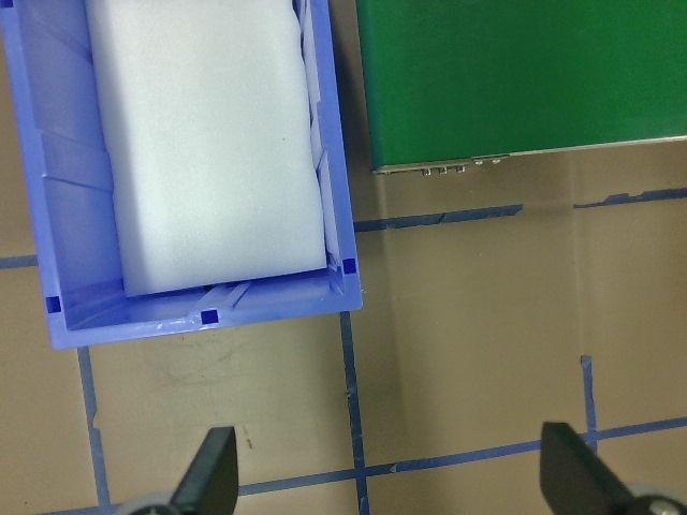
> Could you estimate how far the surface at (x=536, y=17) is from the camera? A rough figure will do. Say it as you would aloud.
four hundred one millimetres
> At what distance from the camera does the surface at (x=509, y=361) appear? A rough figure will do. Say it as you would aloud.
four hundred ninety-three millimetres
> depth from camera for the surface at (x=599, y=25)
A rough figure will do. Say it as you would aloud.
four hundred six millimetres
